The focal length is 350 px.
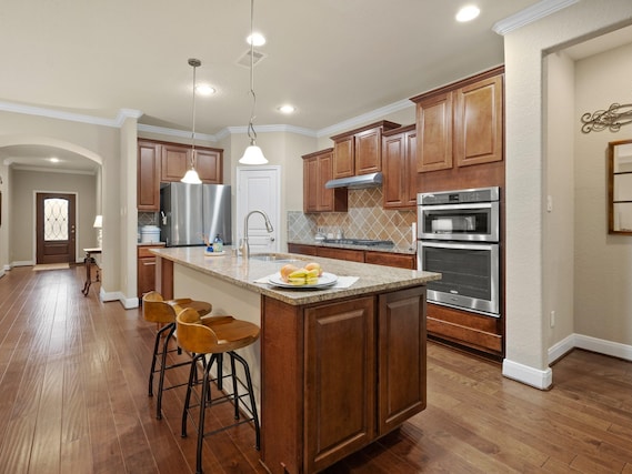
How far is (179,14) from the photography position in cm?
250

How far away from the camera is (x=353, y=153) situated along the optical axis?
452 centimetres

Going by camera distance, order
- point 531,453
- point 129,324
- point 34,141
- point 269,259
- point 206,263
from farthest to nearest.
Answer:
point 34,141, point 129,324, point 269,259, point 206,263, point 531,453

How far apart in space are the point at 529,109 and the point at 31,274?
9.57 m

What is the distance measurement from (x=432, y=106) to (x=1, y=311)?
5.77 m

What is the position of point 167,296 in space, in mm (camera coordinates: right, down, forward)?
(-1522, 612, 3459)

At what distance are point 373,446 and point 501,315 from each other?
163 cm

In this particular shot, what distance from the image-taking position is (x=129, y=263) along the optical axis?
15.1ft

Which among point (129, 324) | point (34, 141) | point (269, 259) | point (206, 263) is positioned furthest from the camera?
point (34, 141)

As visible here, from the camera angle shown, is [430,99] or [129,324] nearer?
[430,99]

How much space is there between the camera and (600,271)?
3.17 metres

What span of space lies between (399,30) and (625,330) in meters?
3.15

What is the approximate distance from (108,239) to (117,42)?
10.4 feet

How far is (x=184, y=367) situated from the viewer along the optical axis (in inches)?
110

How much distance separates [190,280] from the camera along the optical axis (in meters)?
2.97

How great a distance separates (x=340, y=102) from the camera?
4404 millimetres

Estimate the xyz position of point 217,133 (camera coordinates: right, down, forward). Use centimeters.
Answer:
(-167, -173, 572)

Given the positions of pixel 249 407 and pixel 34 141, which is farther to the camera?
pixel 34 141

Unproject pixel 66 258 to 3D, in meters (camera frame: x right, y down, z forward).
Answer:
(-7.21, 0.61, 9.65)

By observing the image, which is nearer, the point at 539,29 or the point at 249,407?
the point at 249,407

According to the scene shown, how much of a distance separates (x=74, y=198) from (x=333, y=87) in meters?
9.24

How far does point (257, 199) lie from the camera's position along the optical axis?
5.36 meters

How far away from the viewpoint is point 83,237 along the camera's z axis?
9824 mm
